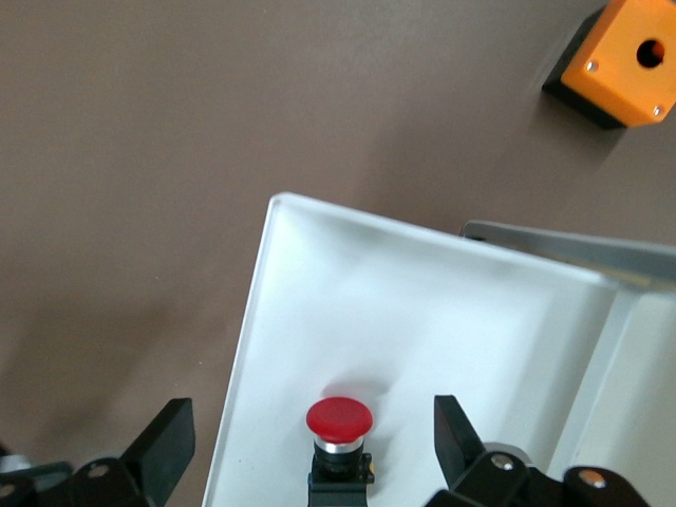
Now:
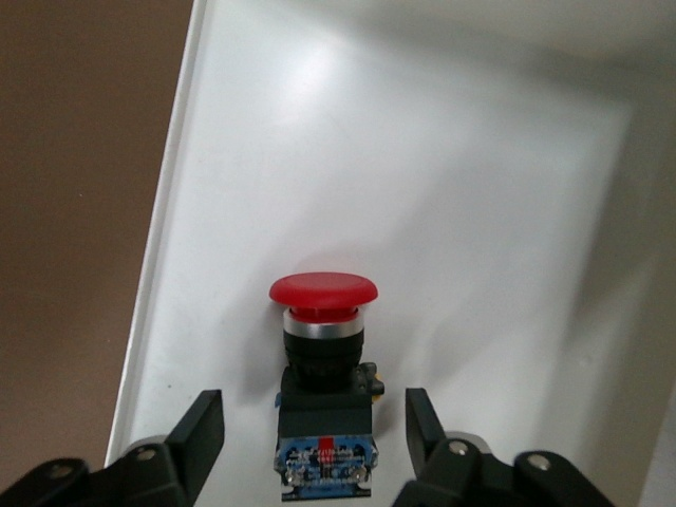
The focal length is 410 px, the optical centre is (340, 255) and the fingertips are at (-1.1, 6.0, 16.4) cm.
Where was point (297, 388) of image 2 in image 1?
[321, 476]
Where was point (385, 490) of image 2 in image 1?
out of view
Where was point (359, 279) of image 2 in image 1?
[362, 411]
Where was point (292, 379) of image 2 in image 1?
[318, 471]
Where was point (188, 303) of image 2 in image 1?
[253, 410]
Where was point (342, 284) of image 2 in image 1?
[351, 419]
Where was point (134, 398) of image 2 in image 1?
[218, 469]
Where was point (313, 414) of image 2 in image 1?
[330, 495]
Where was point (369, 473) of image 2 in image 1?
out of view
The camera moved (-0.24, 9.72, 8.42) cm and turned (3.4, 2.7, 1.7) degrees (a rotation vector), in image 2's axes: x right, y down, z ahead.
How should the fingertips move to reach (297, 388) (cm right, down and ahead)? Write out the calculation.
In image 1: (321, 476)
Lens distortion: small
Without the rotation = (321, 476) rotated by (-3.4, -2.7, -1.7) degrees = (308, 510)
Disparity in y = 510 - 388 = 122 px
Pixels from centre = 510 - 255 = 255 px
Depth = (focal length × move down - pixels from centre × move ahead) / disparity = (410 × 9.72 - 255 × 8.42) / 122 = (3985.2 - 2147.1) / 122 = 1838.1 / 122 = 15.1 cm
Right of the camera = (x - centre x) × depth / focal length = (297 - 340) × 15.1 / 410 = -1.6 cm
Down from the camera = (y - centre y) × depth / focal length = (388 - 255) × 15.1 / 410 = 4.9 cm
Offset = (right, down, depth) - fingertips = (-1.6, 4.9, 15.1) - (-1.1, 6.0, 16.4) = (-0.5, -1.1, -1.3) cm
Between the fingers? maybe
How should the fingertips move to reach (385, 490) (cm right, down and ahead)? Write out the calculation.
In image 1: out of view, so can't triangulate
Depth by eye ≈ 18.1 cm
Right of the camera = (x - centre x) × depth / focal length = (385 - 340) × 18.1 / 410 = 2.0 cm
Down from the camera = (y - centre y) × depth / focal length = (490 - 255) × 18.1 / 410 = 10.4 cm
Offset = (right, down, depth) - fingertips = (2.0, 10.4, 18.1) - (-1.1, 6.0, 16.4) = (3.1, 4.4, 1.7) cm
Between the fingers? no
